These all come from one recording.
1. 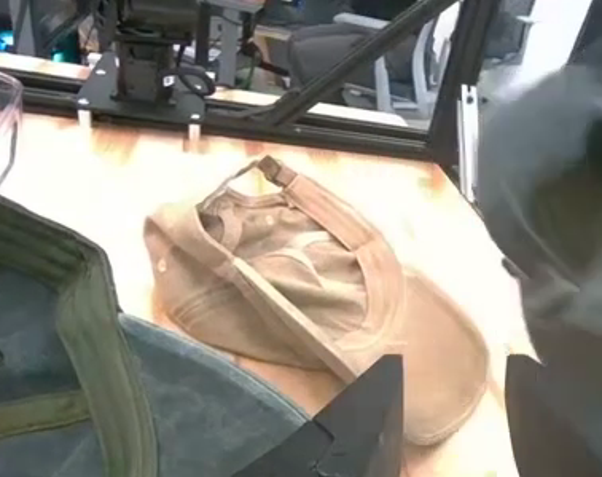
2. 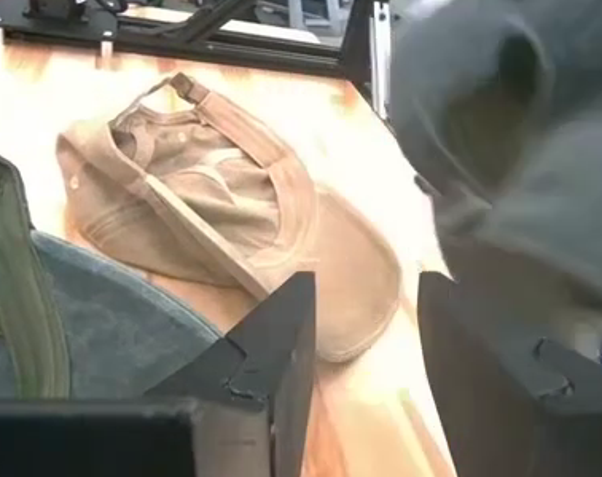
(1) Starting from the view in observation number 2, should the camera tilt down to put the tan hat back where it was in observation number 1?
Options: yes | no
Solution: no
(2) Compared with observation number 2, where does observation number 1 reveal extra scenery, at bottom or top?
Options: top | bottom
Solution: top
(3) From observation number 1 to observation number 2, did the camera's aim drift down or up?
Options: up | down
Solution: down
